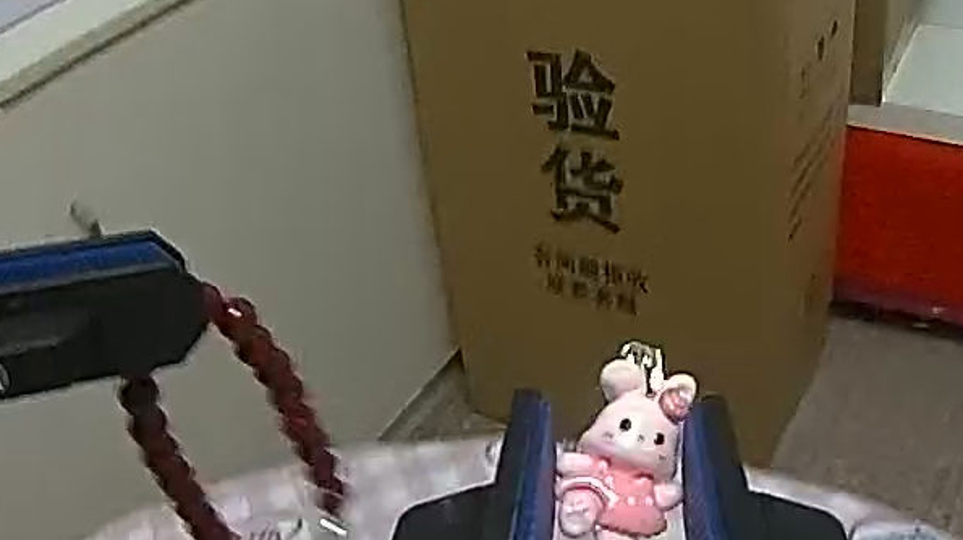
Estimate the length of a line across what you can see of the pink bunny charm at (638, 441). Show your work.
Real size ~ 2.5 cm
Endpoints: (592, 530), (673, 375)
Apparent size = sqrt((673 - 592)**2 + (530 - 375)**2) = 175 px
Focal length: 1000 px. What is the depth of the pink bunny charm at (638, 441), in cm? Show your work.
Distance from the camera = focal length * real size / apparent size = 1000 * 2.5 / 175 = 14.3 cm
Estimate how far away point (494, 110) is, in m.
1.104
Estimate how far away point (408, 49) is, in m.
1.128
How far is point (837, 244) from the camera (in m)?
1.402
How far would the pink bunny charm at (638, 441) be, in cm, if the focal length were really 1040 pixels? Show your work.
Distance from the camera = focal length * real size / apparent size = 1040 * 2.5 / 175 = 14.9 cm
